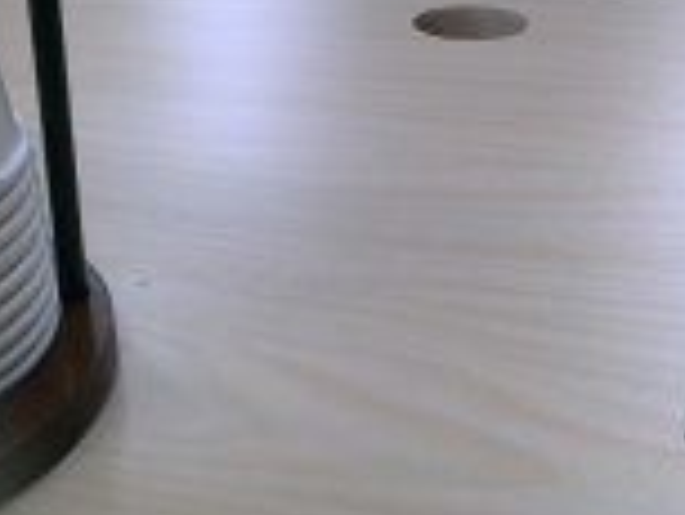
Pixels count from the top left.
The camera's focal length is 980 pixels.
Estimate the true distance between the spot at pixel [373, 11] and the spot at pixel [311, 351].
Roughly 25.9 cm in a straight line.

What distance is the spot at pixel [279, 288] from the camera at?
That's 24.6 cm.

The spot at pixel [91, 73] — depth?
Approximately 38.1 cm.

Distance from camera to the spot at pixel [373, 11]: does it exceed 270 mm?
Yes.

